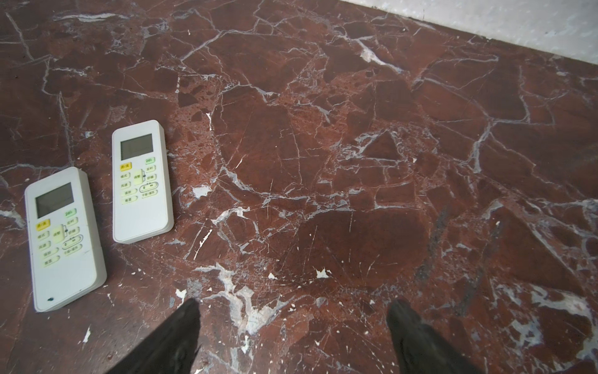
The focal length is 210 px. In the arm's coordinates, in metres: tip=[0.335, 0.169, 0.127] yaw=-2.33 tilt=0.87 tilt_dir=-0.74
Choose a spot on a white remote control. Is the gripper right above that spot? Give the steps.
White remote control: at (65, 250)
Going straight down, the gripper lands at: (292, 296)
Error right in the picture ≈ -0.222 m
Error up in the picture ≈ 0.041 m
Picture right, in the arm's axes = (cos(yaw), sin(yaw)) = (cos(-2.33), sin(-2.33)) = (-0.688, -0.725)
Picture up, in the arm's axes = (-sin(yaw), cos(yaw)) = (0.725, -0.688)
Move = error right * picture right + error up * picture up = -0.222 * (-0.688, -0.725) + 0.041 * (0.725, -0.688) = (0.182, 0.133) m
Goal = tip + move = (0.335, 0.169) + (0.182, 0.133) = (0.517, 0.302) m
Distance to move = sqrt(0.182^2 + 0.133^2) = 0.225 m
Lined up (within 0.02 m)? 0.225 >= 0.02, so no
